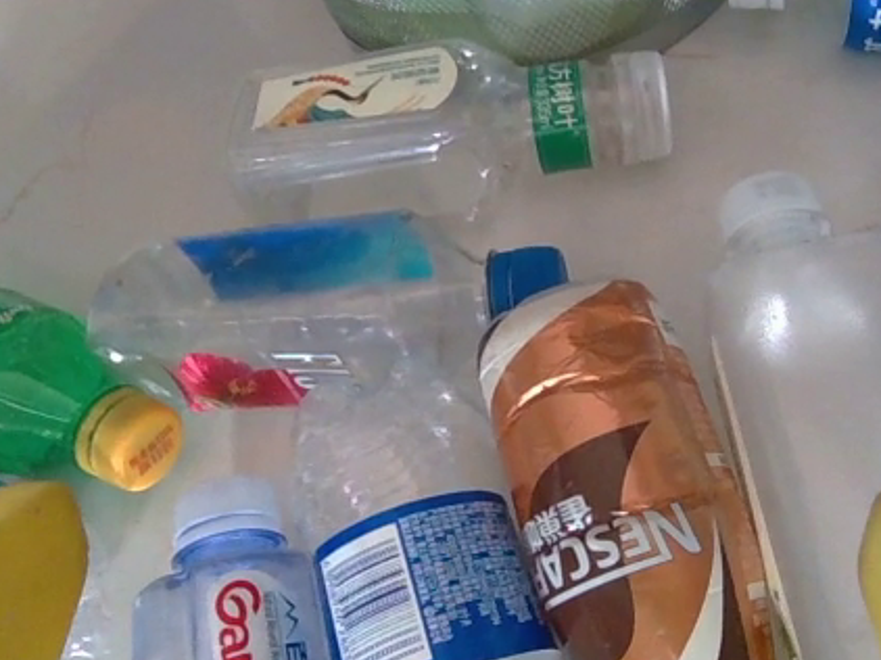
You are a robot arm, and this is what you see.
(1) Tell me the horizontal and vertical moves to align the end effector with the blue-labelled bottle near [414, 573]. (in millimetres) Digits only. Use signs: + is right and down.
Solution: [-13, 89]
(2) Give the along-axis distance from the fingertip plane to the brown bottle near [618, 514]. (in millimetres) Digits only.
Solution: 73
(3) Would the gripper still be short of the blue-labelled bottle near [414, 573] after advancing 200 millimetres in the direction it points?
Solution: No
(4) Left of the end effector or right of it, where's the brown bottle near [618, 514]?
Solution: right
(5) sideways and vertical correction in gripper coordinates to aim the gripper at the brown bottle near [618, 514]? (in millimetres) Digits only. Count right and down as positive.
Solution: [35, 72]
